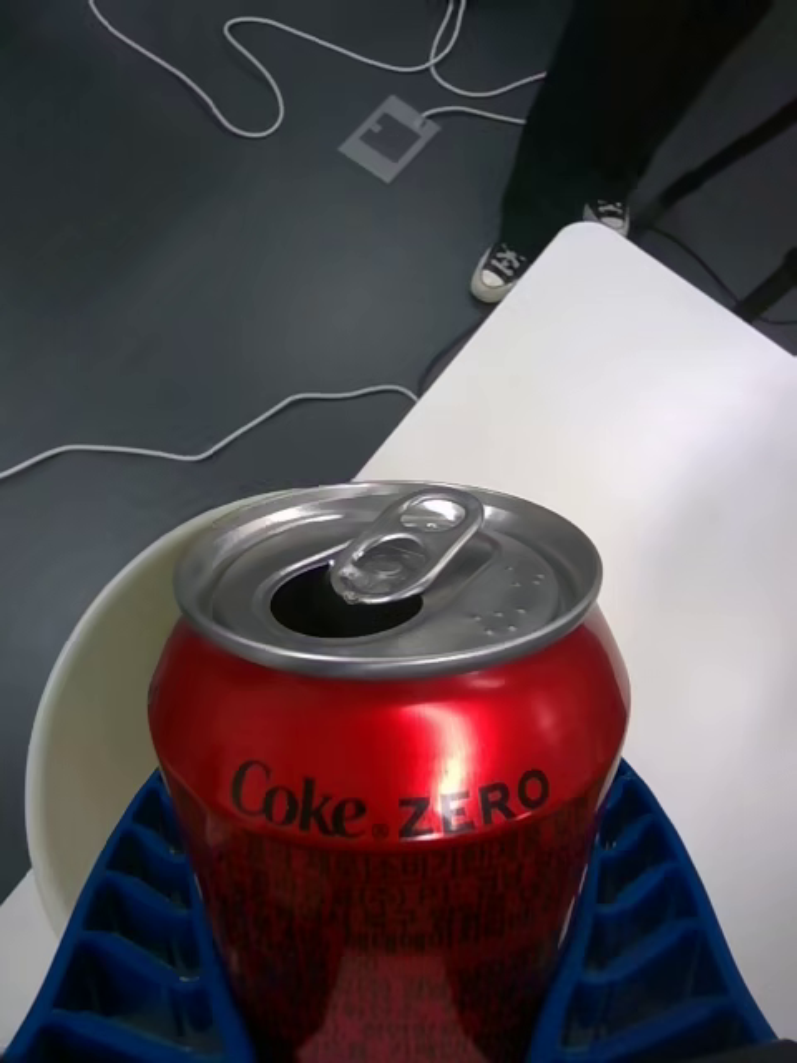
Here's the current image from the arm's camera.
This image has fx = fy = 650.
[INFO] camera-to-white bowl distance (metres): 0.260
